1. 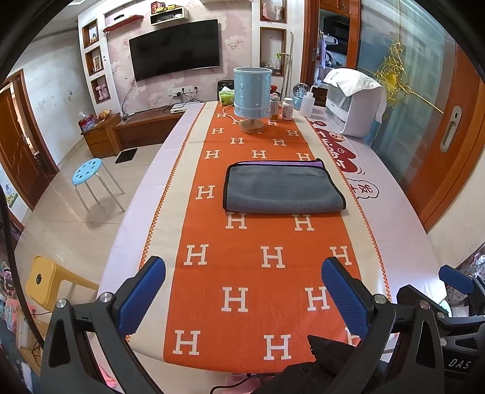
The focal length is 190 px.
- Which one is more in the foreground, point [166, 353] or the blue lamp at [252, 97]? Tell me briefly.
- Closer: point [166, 353]
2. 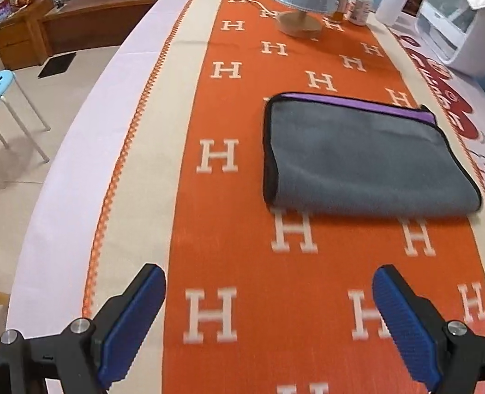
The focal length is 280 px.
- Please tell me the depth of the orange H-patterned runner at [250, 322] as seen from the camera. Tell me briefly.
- The depth is 9 inches.
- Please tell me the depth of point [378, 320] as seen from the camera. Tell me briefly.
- It's roughly 9 inches from the lens.
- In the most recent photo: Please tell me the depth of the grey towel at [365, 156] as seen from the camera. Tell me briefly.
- It's about 13 inches away.
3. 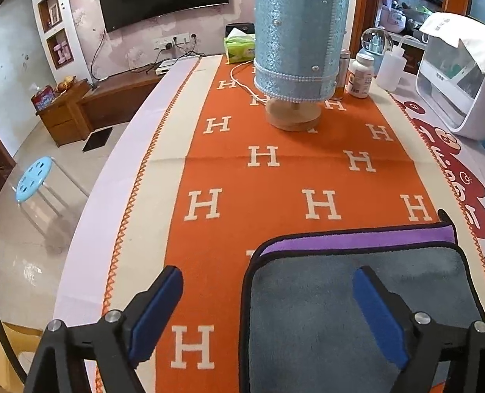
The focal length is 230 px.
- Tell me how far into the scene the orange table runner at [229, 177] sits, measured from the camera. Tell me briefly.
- Maybe 13 inches.
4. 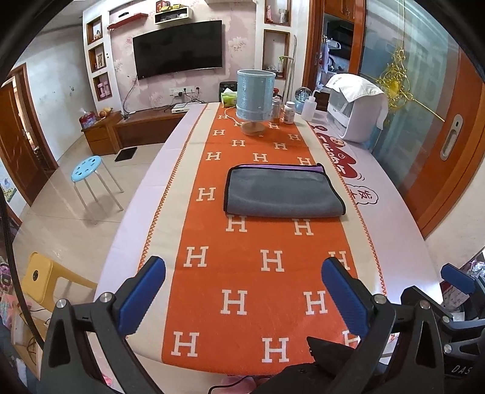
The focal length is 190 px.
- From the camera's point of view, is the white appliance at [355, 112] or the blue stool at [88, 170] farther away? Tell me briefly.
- The blue stool, I'd say.
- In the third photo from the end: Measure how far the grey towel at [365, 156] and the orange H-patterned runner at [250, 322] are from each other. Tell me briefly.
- Somewhere around 9 inches.
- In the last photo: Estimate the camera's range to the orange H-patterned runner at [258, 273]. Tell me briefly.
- 13 inches, roughly.
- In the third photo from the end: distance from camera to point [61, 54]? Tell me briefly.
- 67 inches.
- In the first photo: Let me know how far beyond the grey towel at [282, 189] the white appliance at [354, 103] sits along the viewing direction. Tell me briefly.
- The gap is 4 inches.
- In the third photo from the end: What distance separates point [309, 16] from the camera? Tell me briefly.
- Somewhere near 20 inches.
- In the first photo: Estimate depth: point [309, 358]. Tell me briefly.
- It's roughly 8 inches from the lens.
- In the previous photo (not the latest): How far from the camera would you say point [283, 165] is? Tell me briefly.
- I'd say 13 inches.
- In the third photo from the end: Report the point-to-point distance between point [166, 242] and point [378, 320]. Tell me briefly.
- Close to 8 inches.
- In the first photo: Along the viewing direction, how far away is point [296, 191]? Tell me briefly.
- Close to 18 inches.
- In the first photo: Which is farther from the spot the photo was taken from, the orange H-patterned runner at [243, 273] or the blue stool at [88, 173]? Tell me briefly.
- It's the blue stool.
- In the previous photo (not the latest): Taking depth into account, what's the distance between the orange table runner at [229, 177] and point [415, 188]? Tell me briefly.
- I'd say 11 inches.
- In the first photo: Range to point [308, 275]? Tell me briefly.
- That's 13 inches.
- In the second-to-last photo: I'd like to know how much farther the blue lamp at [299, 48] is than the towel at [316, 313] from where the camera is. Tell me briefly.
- Just about 2 inches.
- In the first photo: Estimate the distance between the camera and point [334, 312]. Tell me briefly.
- Somewhere near 10 inches.
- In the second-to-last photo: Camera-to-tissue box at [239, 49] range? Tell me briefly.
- The camera is 22 inches from the tissue box at [239, 49].
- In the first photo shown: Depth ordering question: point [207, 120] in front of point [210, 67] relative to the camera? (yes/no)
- Yes
